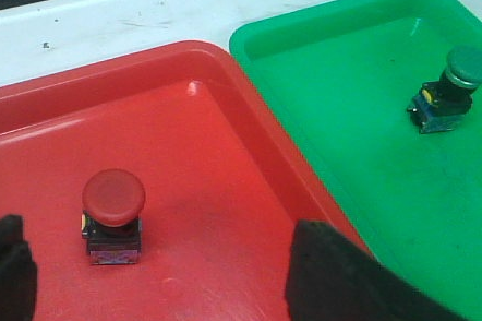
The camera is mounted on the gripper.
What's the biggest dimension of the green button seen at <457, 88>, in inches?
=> Around 3.2 inches long.
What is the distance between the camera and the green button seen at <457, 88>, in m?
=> That's 0.434 meters.
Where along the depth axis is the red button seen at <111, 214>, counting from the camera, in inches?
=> Depth: 12.4 inches.
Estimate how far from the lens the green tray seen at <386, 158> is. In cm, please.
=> About 45.6 centimeters.
